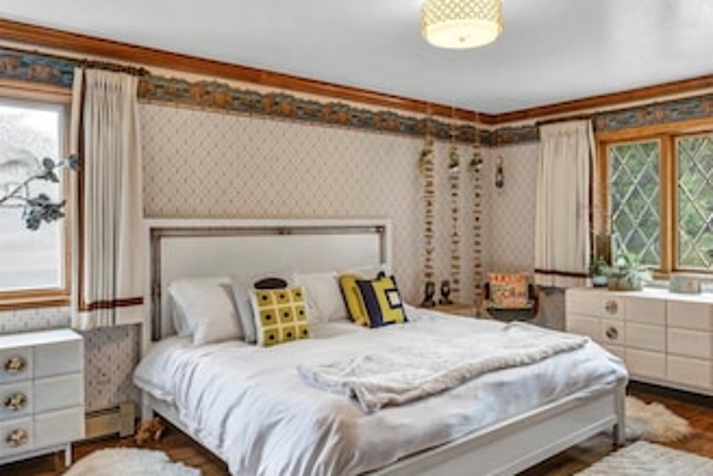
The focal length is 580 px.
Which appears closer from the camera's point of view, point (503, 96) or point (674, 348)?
point (674, 348)

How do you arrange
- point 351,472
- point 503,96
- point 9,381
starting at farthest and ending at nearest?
point 503,96 > point 9,381 > point 351,472

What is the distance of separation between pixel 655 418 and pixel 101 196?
3.84m

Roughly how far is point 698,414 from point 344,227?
2958 millimetres

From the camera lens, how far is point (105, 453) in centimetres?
349

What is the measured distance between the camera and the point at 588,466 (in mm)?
3148

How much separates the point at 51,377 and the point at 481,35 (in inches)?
111

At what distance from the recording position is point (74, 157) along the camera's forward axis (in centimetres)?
340

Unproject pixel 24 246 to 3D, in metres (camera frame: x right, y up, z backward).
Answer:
(-1.96, -0.05, -3.64)

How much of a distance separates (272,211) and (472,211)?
7.65 feet

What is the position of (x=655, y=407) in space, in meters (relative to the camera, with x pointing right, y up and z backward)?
(2.14, -1.21, -4.03)

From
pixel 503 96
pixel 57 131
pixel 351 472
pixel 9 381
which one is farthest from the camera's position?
pixel 503 96

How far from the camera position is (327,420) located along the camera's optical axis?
227cm

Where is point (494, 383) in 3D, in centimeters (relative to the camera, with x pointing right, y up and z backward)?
(66, -69, -273)

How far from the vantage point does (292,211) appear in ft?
15.1

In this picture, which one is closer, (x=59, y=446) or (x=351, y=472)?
(x=351, y=472)

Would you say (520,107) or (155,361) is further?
(520,107)

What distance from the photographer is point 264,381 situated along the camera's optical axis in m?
2.75

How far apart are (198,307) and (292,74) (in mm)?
1920

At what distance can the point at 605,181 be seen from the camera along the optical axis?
16.7 ft

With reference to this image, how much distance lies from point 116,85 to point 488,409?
290cm

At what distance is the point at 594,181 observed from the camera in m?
5.01

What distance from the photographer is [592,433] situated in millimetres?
3226
